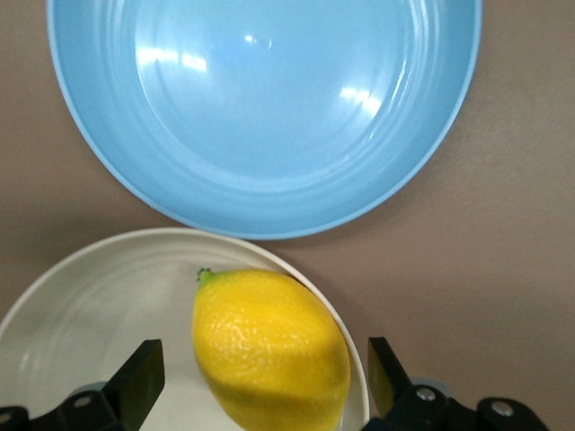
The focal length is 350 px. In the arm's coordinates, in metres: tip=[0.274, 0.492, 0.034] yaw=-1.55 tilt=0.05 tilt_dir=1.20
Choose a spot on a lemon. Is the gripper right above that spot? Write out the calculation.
Lemon: pixel (270, 353)
Spot straight below the gripper: (266, 343)
Gap right in the image: about 0.004 m
Gap up in the image: about 0.005 m (measured parallel to the ground, though from here the point appears below the landing spot)
Image right, in the arm's axes = (cos(yaw), sin(yaw)) = (cos(-1.55), sin(-1.55)) = (0.021, -1.000)
Image up, in the arm's axes = (-sin(yaw), cos(yaw)) = (1.000, 0.021)
Move = gap right * image right + gap up * image up = 0.004 * (0.021, -1.000) + 0.005 * (1.000, 0.021) = (0.005, -0.004) m
Target = tip + move = (0.274, 0.492) + (0.005, -0.004) = (0.279, 0.488) m
Distance to move = sqrt(0.005^2 + (-0.004)^2) = 0.006 m
Lined up (within 0.02 m)? 0.006 < 0.02, so yes
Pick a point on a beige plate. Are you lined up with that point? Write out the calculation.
Beige plate: pixel (81, 310)
Spot straight below the gripper: (266, 343)
Gap right in the image: about -0.104 m
Gap up in the image: about 0.007 m
Image right, in the arm's axes = (cos(yaw), sin(yaw)) = (cos(-1.55), sin(-1.55)) = (0.021, -1.000)
Image up, in the arm's axes = (-sin(yaw), cos(yaw)) = (1.000, 0.021)
Move = gap right * image right + gap up * image up = -0.104 * (0.021, -1.000) + 0.007 * (1.000, 0.021) = (0.005, 0.104) m
Target = tip + move = (0.274, 0.492) + (0.005, 0.104) = (0.279, 0.596) m
Distance to move = sqrt(0.005^2 + 0.104^2) = 0.104 m
Lined up (within 0.02 m)? 0.104 >= 0.02, so no
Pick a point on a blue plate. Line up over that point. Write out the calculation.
Blue plate: pixel (260, 108)
Spot straight below the gripper: (266, 343)
Gap right in the image: about -0.005 m
Gap up in the image: about 0.115 m
Image right, in the arm's axes = (cos(yaw), sin(yaw)) = (cos(-1.55), sin(-1.55)) = (0.021, -1.000)
Image up, in the arm's axes = (-sin(yaw), cos(yaw)) = (1.000, 0.021)
Move = gap right * image right + gap up * image up = -0.005 * (0.021, -1.000) + 0.115 * (1.000, 0.021) = (0.115, 0.007) m
Target = tip + move = (0.274, 0.492) + (0.115, 0.007) = (0.389, 0.499) m
Distance to move = sqrt(0.115^2 + 0.007^2) = 0.115 m
Lined up before moving (within 0.02 m)? 0.115 >= 0.02, so no
